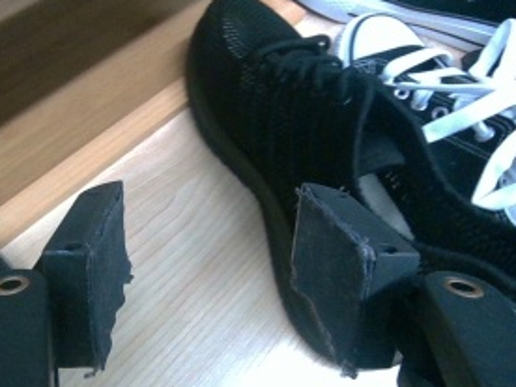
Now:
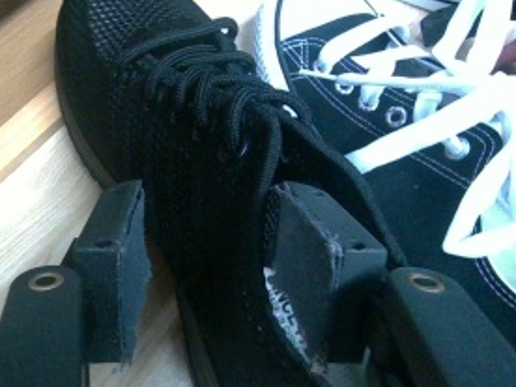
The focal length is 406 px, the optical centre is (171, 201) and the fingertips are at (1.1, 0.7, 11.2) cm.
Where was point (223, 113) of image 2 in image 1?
[333, 82]
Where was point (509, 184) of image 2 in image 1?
out of view
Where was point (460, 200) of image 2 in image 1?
[485, 170]
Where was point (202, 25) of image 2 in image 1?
[307, 38]
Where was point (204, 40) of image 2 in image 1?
[309, 48]
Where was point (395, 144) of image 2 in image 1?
[438, 127]
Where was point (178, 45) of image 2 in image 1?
[292, 49]
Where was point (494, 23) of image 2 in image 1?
[514, 52]
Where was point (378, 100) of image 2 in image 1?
[427, 103]
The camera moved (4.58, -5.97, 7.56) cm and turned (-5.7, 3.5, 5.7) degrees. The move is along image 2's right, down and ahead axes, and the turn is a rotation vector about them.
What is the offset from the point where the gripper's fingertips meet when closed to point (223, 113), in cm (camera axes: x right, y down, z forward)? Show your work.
Same point in image 1: (333, 82)
Lens distortion: small
With the camera's turn undone = (333, 82) rotated by (5.7, -3.5, -5.7) degrees = (296, 25)
Disparity in y = 25 - 113 = -88 px
Pixels from centre = 25 - 201 = -176 px
Depth = (focal length * move down - pixels from centre * move ahead) / disparity = (406 * (-5.97) - (-176) * 7.56) / (-88) = (-2423.82 - (-1330.56)) / (-88) = -1093.26 / (-88) = 12.4 cm
Right of the camera = (x - centre x) * depth / focal length = (223 - 171) * 12.4 / 406 = 1.6 cm
Down from the camera = (y - centre y) * depth / focal length = (113 - 201) * 12.4 / 406 = -2.7 cm
From the fingertips = (right, down, depth) - fingertips = (1.6, -2.7, 12.4) - (1.1, 0.7, 11.2) = (0.5, -3.4, 1.2) cm
Between the fingers? no
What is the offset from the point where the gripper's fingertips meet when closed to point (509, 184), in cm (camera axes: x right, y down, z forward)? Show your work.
Same point in image 1: out of view, so can't triangulate
Depth: about 15.7 cm
Right of the camera = (x - centre x) * depth / focal length = (509 - 171) * 15.7 / 406 = 13.1 cm
Down from the camera = (y - centre y) * depth / focal length = (184 - 201) * 15.7 / 406 = -0.7 cm
From the fingertips = (right, down, depth) - fingertips = (13.1, -0.7, 15.7) - (1.1, 0.7, 11.2) = (12.0, -1.4, 4.5) cm
Between the fingers? no
